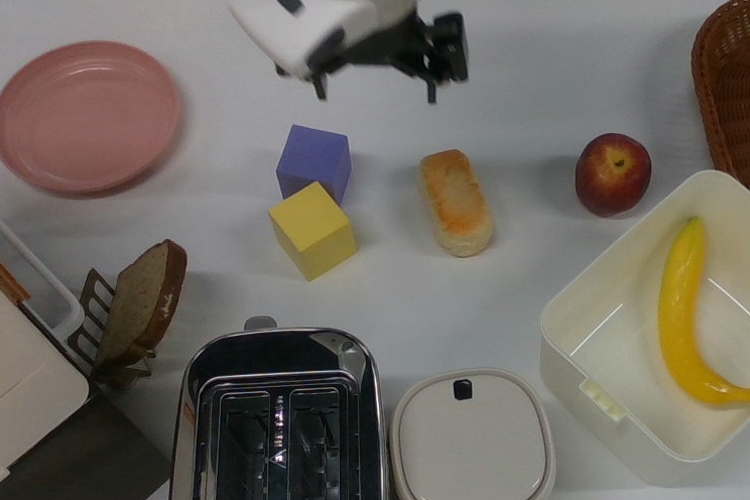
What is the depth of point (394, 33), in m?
0.620
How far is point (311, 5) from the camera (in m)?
0.554
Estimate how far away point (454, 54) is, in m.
0.681
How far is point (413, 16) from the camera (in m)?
0.630
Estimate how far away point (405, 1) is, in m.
0.582
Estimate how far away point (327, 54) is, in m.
0.702
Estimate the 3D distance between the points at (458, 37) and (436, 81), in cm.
5.8
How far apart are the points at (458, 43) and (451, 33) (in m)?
0.009
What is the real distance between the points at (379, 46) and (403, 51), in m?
0.057
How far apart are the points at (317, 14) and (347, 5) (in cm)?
2.0
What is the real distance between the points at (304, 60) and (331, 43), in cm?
2.1
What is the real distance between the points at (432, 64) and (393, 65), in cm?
4.7
